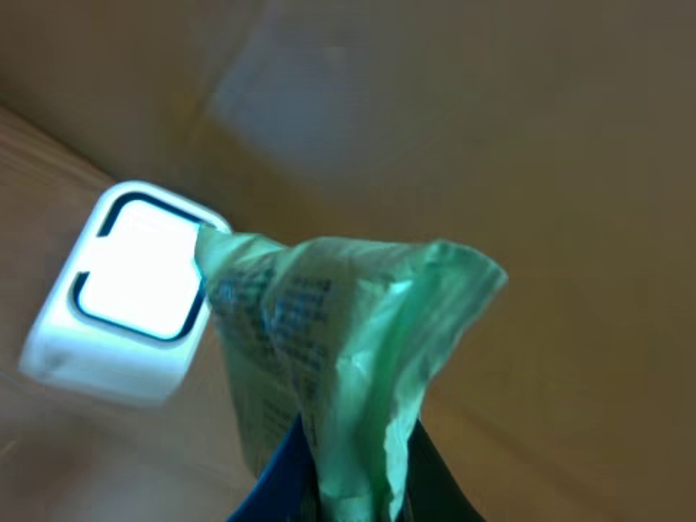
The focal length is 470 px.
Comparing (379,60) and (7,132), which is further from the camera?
(7,132)

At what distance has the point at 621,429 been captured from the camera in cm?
40.9

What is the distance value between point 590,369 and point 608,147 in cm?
20.2

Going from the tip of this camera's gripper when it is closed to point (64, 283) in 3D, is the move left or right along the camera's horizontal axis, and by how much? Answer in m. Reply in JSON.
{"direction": "left", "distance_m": 0.169}

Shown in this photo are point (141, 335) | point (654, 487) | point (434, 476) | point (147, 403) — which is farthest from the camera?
point (654, 487)

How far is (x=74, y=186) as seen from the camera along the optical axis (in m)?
0.375

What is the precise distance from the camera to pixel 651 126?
8.97 inches

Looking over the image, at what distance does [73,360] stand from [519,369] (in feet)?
1.111

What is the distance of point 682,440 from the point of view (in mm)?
389

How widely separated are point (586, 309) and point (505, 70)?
186 millimetres

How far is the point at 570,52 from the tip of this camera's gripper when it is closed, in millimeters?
209

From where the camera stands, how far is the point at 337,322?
0.255ft

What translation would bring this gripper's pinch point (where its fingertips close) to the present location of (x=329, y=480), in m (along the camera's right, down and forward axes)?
(-0.006, -0.002, -0.025)

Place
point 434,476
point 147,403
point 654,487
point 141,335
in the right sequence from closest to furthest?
point 434,476
point 141,335
point 147,403
point 654,487

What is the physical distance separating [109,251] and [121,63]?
13.4cm

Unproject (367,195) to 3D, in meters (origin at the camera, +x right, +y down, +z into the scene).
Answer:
(0.014, -0.046, 0.326)

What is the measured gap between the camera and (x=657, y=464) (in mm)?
425

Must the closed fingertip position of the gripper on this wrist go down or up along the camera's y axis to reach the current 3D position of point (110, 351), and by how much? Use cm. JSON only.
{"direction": "down", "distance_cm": 2.1}

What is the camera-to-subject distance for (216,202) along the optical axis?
1.271ft

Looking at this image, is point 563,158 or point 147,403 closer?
point 563,158

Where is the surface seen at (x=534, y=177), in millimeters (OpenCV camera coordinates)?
(110, -49, 272)

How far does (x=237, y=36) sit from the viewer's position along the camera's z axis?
27.9cm

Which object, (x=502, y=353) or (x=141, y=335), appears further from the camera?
(x=502, y=353)

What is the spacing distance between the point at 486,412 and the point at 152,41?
0.424 metres

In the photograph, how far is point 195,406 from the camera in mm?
351

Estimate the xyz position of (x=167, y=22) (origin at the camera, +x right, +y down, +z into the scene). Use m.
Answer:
(-0.110, -0.146, 0.290)

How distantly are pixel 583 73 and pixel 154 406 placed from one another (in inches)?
13.30
